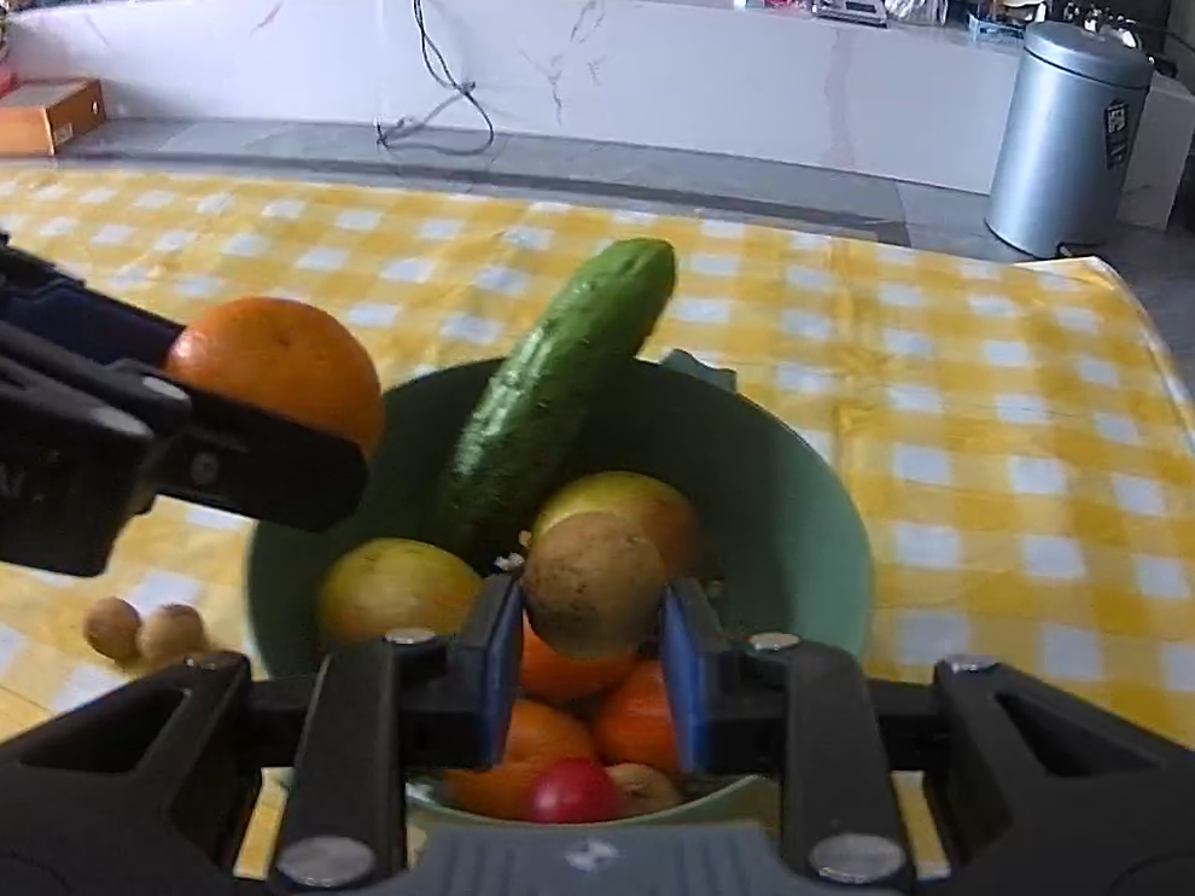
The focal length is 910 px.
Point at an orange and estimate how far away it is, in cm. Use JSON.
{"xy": [290, 359], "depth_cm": 15.9}
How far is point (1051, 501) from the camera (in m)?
0.397
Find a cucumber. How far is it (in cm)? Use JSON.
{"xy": [531, 413], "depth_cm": 31.4}
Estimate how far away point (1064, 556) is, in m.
0.368
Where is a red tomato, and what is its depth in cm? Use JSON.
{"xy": [571, 795], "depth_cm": 22.9}
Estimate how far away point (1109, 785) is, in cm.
5.8
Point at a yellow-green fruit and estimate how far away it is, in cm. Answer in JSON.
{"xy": [397, 582], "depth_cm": 27.6}
